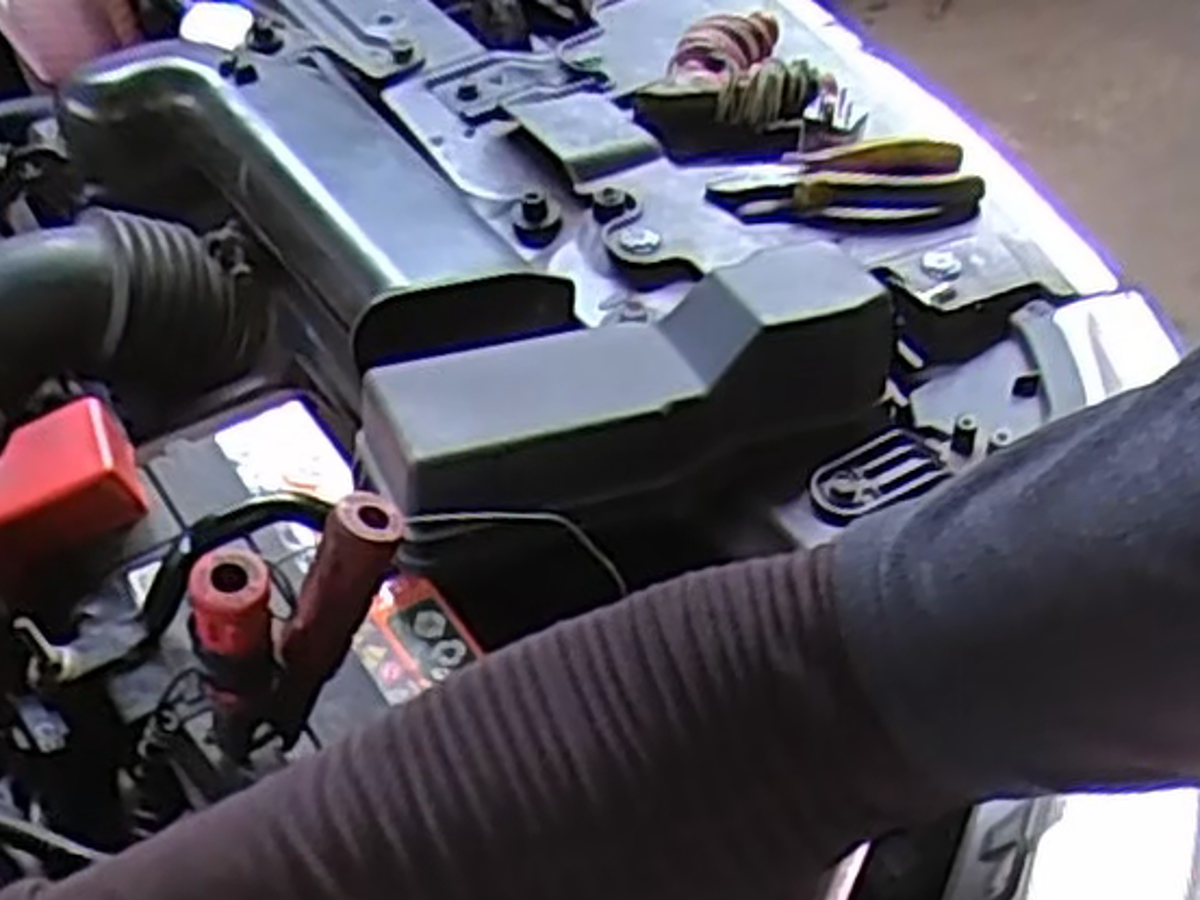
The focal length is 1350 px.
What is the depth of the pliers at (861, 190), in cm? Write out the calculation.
Edges: (708, 184), (984, 183)
True size parallel to the image plane ≈ 14.8 cm
Size in pixels = sqrt((984 - 708)^2 + (184 - 183)^2) = 276 px
Depth = focal length * true size / size in pixels = 1350 * 14.8 / 276 = 72.4 cm
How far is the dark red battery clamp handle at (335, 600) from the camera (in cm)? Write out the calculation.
Edges: (378, 494), (284, 739)
True size parallel to the image plane ≈ 8.4 cm
Size in pixels = sqrt((378 - 284)^2 + (739 - 494)^2) = 262 px
Depth = focal length * true size / size in pixels = 1350 * 8.4 / 262 = 43.3 cm
